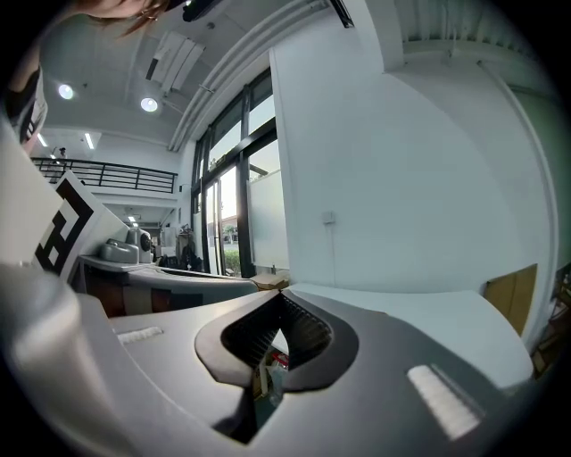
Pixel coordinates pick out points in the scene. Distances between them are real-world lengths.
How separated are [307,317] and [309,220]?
0.981 meters

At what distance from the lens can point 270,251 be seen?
1726 millimetres

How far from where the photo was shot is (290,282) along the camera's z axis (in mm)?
1111

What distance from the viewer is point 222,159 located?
2373 mm

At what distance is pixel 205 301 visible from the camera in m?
0.082

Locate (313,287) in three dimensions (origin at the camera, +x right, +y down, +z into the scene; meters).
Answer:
(0.213, 0.454, 0.929)

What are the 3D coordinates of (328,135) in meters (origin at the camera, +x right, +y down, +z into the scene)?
(0.347, -0.714, 0.917)

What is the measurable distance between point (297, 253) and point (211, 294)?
1030mm

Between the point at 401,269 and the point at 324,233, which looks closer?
the point at 401,269

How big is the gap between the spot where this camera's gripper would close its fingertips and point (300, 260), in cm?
101.3

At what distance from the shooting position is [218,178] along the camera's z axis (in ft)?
8.590

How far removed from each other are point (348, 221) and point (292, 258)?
1.753ft

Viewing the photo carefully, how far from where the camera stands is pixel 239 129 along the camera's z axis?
88.68 inches

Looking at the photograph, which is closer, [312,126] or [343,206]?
[343,206]

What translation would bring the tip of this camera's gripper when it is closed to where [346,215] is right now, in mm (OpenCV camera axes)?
(428, -124, 761)

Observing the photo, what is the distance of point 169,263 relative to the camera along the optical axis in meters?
3.134

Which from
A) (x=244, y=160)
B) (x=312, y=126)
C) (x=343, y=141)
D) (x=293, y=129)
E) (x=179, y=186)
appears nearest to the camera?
(x=343, y=141)

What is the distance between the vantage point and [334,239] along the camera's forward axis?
3.022 ft

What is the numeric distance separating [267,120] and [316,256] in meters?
2.182

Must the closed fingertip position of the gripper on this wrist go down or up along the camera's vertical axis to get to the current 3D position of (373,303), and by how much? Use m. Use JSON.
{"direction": "down", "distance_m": 0.350}

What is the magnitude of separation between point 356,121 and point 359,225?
0.768 meters

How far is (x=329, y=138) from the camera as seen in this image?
0.915m

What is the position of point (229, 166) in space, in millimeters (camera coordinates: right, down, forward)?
(-1025, -1115, 2308)

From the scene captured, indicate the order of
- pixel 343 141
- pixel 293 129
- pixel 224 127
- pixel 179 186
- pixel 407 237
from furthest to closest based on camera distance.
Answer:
pixel 179 186 → pixel 224 127 → pixel 293 129 → pixel 343 141 → pixel 407 237

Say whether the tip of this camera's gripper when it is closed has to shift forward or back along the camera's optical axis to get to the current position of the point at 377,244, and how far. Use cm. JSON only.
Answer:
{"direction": "forward", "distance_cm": 63.9}

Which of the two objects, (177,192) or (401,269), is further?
(177,192)

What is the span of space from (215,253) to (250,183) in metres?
1.594
